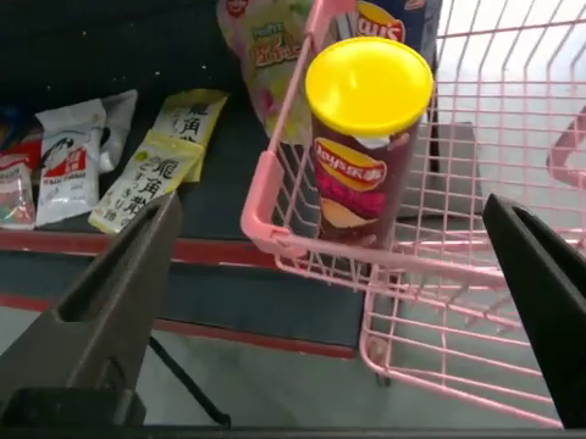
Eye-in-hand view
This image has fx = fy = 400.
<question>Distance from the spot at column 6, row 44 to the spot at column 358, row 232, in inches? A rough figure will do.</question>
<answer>It comes to 31in.</answer>
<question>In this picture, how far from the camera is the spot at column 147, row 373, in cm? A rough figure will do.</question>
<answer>The camera is 107cm from the spot at column 147, row 373.</answer>
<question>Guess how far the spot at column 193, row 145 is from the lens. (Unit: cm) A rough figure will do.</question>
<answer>The camera is 64cm from the spot at column 193, row 145.</answer>
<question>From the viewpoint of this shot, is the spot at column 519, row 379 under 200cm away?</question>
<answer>Yes.</answer>
